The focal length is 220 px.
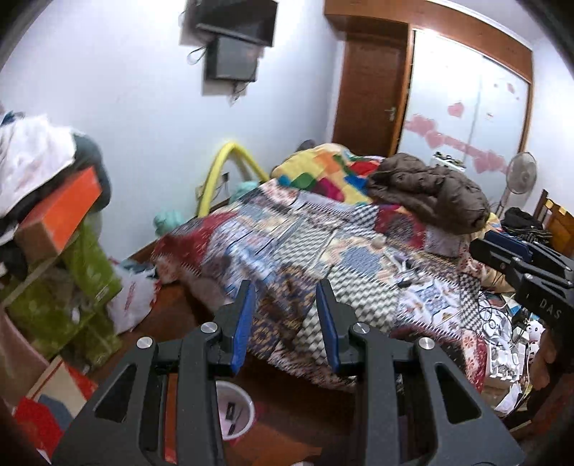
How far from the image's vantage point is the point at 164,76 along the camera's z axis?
0.778 metres

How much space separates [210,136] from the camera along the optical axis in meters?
1.241

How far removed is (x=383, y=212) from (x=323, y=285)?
75.3 centimetres

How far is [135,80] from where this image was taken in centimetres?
65.6

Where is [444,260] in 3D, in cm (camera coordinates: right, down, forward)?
(57.2, 10.5, 65.3)

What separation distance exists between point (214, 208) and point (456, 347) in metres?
1.537

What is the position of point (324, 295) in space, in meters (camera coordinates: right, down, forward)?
(0.018, 0.031, 0.102)

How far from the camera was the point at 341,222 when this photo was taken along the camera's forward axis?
2.484 ft

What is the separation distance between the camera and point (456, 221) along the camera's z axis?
60.7 centimetres

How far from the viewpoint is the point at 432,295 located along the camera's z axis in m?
0.484

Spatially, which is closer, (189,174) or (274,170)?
(274,170)

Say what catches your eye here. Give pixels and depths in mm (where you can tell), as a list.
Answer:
- smaller dark screen (233, 60): 1001 mm
- bed (323, 244): 646 mm
- standing fan (520, 176)
- wooden door (369, 100): 2432 mm
- orange box (60, 212)
- brown puffy jacket (430, 193): 694 mm

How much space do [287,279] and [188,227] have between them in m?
0.322

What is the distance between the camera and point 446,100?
4.953 ft

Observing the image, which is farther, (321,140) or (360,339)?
(321,140)

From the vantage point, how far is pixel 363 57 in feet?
7.022

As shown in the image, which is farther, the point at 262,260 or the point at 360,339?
the point at 262,260

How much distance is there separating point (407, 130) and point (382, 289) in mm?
2107
